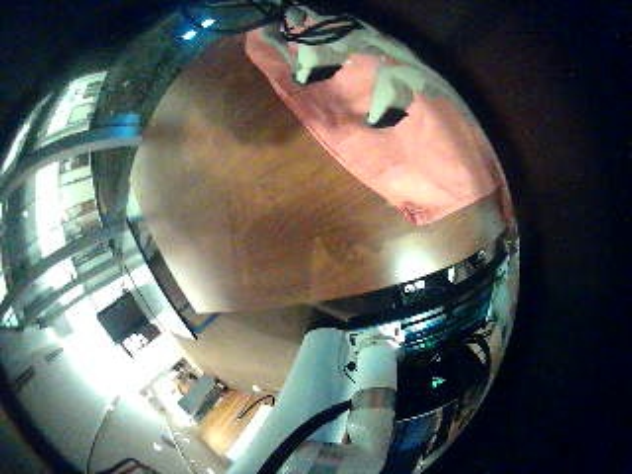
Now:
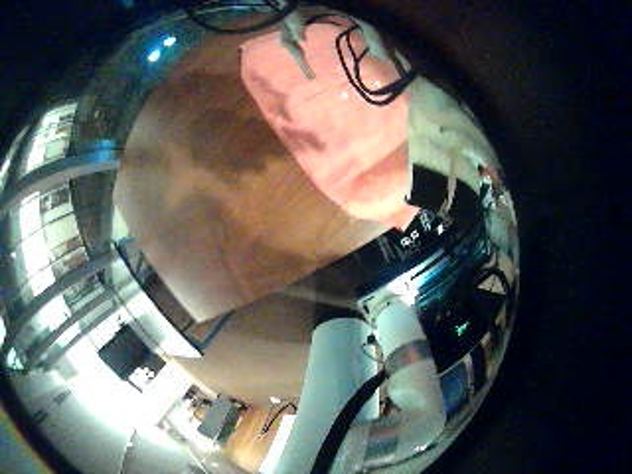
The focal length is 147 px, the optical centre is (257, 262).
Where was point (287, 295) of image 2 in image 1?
hidden
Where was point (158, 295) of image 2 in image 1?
[165, 268]
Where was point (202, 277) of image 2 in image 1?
[205, 276]
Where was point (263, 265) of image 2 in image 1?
[263, 282]
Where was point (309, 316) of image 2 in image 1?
[305, 318]
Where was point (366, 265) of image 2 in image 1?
hidden
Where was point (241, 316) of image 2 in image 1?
hidden
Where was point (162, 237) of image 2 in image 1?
[173, 230]
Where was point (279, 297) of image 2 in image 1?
hidden
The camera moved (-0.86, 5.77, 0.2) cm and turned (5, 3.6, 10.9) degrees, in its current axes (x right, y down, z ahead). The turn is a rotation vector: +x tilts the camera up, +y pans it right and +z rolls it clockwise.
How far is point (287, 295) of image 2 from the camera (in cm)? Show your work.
In image 1: hidden, so can't triangulate
Depth by eye ≈ 121.8 cm
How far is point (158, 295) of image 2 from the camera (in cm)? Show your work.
In image 1: (165, 268)
Lens distortion: too large to triangulate
Depth by eye ≈ 240.0 cm
